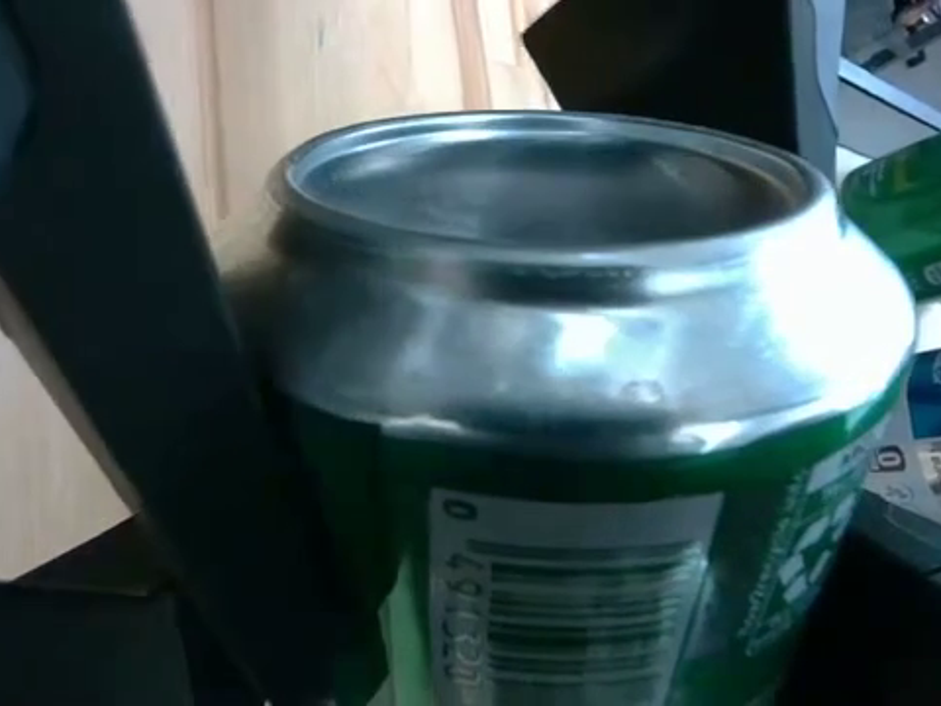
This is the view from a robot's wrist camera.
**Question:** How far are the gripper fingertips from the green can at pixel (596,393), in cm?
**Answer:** 6.0cm

